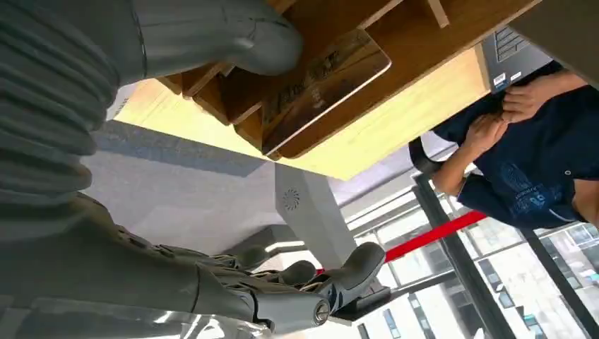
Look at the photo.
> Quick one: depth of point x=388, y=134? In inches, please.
Approximately 19.4 inches.
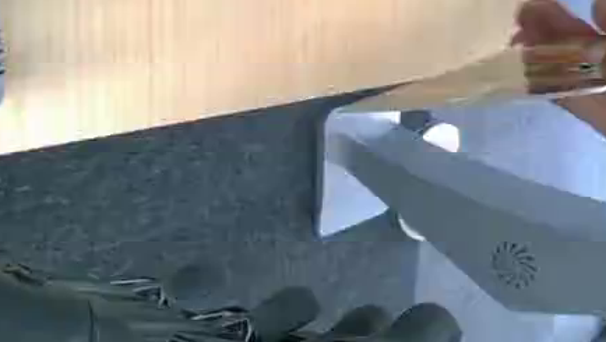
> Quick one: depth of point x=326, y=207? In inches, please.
Approximately 64.9 inches.
